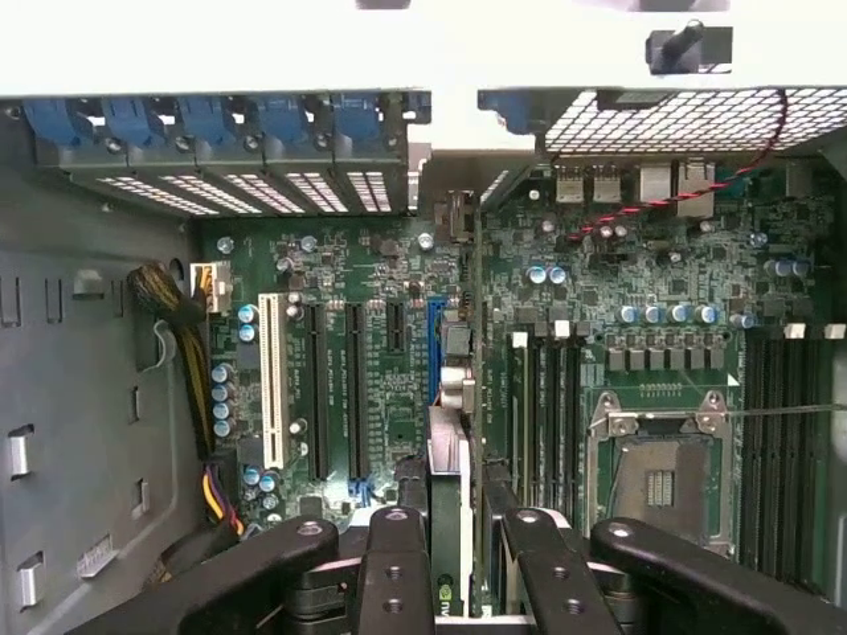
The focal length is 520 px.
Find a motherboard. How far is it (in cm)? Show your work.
Location: (630, 340)
Endpoints: (216, 426), (826, 350)
Apparent size = sqrt((826 - 216)**2 + (426 - 350)**2) = 615 px
Actual size ~ 31.4 cm
Distance = focal length * actual size / apparent size = 520 * 31.4 / 615 = 26.5 cm
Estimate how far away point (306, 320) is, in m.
0.255
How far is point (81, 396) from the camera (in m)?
0.174
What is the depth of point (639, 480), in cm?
26.9
